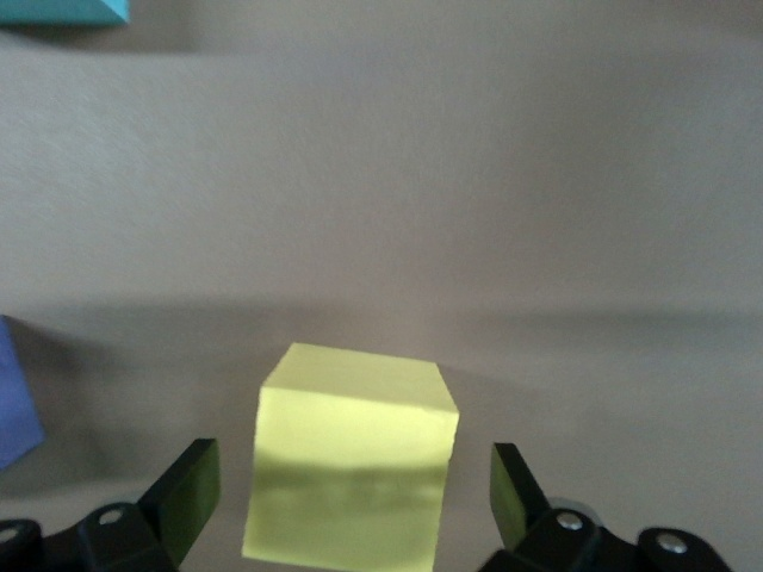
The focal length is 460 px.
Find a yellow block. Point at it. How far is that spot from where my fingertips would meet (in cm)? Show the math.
Where the fingertips would meet: at (356, 465), depth ≈ 16.4 cm
Yellow block: at (352, 459), depth ≈ 14.9 cm
Ahead = object depth − fingertip depth = 14.9 − 16.4 = -1.5 cm
Right of the fingertips ≈ 0.0 cm
Down from the fingertips ≈ -0.8 cm
Straight-line distance = √(ahead² + right² + down²) = √((-1.5)² + 0.0² + (-0.8)²) = 1.7 cm
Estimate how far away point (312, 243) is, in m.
0.193
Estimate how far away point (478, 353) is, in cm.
20.2
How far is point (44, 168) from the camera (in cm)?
18.6
